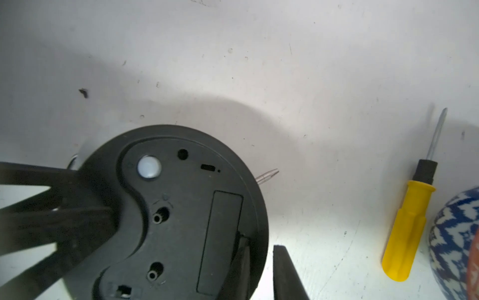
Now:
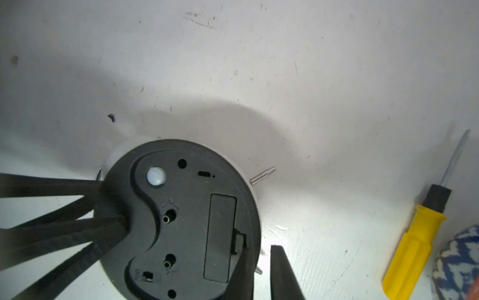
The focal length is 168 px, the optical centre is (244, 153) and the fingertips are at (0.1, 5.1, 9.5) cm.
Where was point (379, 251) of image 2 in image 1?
[377, 230]
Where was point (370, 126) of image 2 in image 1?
[361, 107]
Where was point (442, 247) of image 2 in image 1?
[436, 216]
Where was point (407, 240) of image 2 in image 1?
[401, 216]
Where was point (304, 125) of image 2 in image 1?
[298, 109]
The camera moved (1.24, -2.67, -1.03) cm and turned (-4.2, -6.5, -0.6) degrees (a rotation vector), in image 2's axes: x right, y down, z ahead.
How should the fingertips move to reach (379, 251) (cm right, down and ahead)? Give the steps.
Same point in image 1: (377, 230)
Lens distortion: small
Corrected for the turn = (377, 230) rotated by (4.2, 6.5, 0.6) degrees = (405, 224)
Shift in y = 224 − 251 = -27 px
Pixels from centre = 224 − 153 = 71 px
Depth = (focal length × move down − pixels from centre × move ahead) ÷ shift = (168 × (-2.67) − 71 × (-1.03)) ÷ (-27) = (-448.56 − (-73.13)) ÷ (-27) = -375.43 ÷ (-27) = 13.9 cm
Right of the camera ≈ 11.2 cm
Down from the camera ≈ 7.5 cm
Offset = (right, down, depth) − fingertips = (11.2, 7.5, 13.9) − (0.1, 5.1, 9.5) = (11.1, 2.4, 4.4) cm
Between the fingers? no
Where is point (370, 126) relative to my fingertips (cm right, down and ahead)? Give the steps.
Same point in image 1: (361, 107)
Lens distortion: small
Corrected for the turn = (361, 107) rotated by (4.2, 6.5, 0.6) degrees = (396, 90)
Shift in y = 90 − 126 = -36 px
Pixels from centre = 90 − 153 = -63 px
Depth = (focal length × move down − pixels from centre × move ahead) ÷ shift = (168 × (-2.67) − (-63) × (-1.03)) ÷ (-36) = (-448.56 − 64.89) ÷ (-36) = -513.45 ÷ (-36) = 14.3 cm
Right of the camera = (x − centre x) × depth ÷ focal length = (370 − 244) × 14.3 ÷ 168 = 10.7 cm
Down from the camera = (y − centre y) × depth ÷ focal length = (126 − 153) × 14.3 ÷ 168 = -2.3 cm
Offset = (right, down, depth) − fingertips = (10.7, -2.3, 14.3) − (0.1, 5.1, 9.5) = (10.6, -7.4, 4.8) cm
Between the fingers? no
